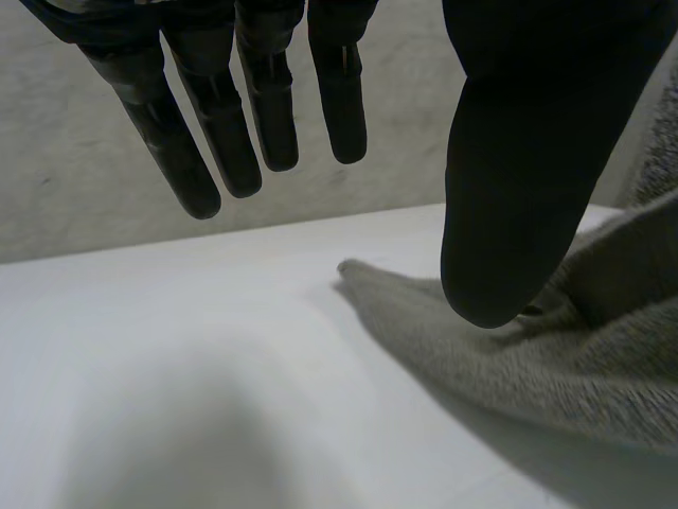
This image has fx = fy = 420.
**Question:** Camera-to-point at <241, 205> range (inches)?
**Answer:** About 25.7 inches from the camera.

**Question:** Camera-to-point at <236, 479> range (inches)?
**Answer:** About 7.6 inches from the camera.

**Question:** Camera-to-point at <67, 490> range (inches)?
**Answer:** About 7.3 inches from the camera.

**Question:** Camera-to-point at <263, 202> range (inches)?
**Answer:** About 26.3 inches from the camera.

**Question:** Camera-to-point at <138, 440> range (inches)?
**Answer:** About 8.4 inches from the camera.

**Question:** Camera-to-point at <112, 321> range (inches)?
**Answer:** About 13.8 inches from the camera.

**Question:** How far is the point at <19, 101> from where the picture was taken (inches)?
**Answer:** It's 19.5 inches away.

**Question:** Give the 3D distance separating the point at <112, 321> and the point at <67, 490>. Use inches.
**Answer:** The distance is about 7.4 inches.

